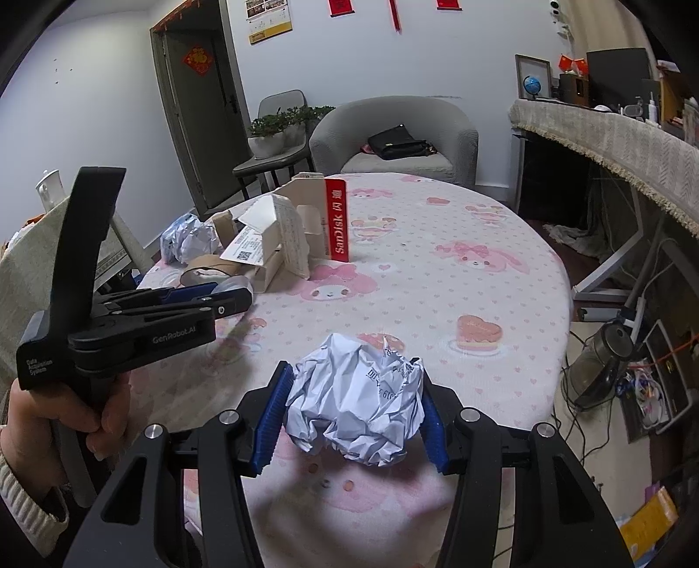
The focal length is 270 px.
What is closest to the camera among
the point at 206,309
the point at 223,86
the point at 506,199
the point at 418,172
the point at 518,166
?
the point at 206,309

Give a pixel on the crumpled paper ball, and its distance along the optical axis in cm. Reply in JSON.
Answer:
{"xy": [356, 411], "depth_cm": 8.6}

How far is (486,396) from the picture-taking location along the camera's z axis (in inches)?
4.78

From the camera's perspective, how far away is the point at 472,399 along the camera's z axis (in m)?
0.122

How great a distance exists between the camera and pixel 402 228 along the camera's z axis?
0.880 feet

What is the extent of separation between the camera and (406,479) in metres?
0.098

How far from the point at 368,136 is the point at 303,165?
0.555 meters

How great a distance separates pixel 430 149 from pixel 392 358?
4.242 feet

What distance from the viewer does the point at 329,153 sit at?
1.000 m

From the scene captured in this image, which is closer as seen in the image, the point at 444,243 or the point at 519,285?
the point at 519,285

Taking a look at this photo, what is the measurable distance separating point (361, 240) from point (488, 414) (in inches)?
7.68

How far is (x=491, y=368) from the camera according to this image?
0.437 ft

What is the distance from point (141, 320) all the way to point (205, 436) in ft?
0.240

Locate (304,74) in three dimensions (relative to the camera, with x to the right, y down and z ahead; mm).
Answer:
(-275, -1377, 1244)

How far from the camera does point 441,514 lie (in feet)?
0.269

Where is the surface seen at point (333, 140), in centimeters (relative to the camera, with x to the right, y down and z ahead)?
(-6.3, -65.1, 99.7)

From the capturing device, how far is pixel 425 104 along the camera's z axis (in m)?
1.132

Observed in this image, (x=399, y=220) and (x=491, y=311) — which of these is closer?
(x=491, y=311)
